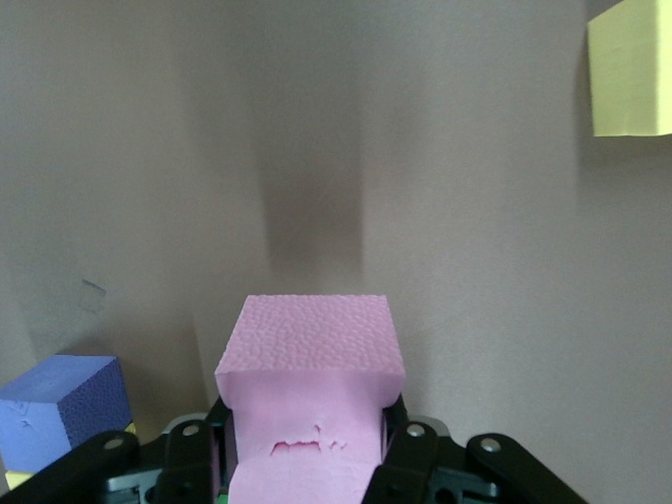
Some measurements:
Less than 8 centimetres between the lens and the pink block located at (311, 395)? no
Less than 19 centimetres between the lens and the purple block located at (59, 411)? no
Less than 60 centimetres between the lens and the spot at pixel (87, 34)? yes
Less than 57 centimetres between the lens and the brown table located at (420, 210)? yes
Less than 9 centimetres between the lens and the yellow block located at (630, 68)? no
